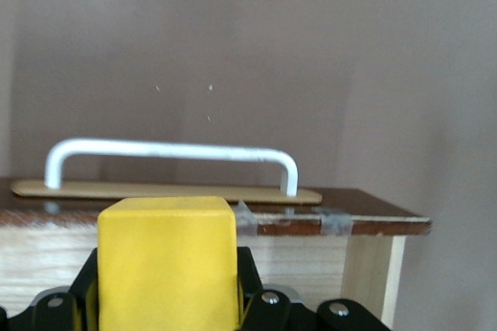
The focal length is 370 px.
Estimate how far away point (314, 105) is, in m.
0.41
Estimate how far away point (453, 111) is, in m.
0.44
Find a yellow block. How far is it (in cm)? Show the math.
Pixel: (167, 250)
Edges: (98, 277), (237, 274)
Size in pixels = √((237 - 98)² + (277 - 274)²) = 139 px
Real size ≈ 4.9 cm
Depth = focal length · real size / size in pixels = 370 · 4.9 / 139 = 13.0 cm
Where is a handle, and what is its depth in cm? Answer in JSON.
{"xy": [94, 146], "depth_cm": 23.0}
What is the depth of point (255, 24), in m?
0.38
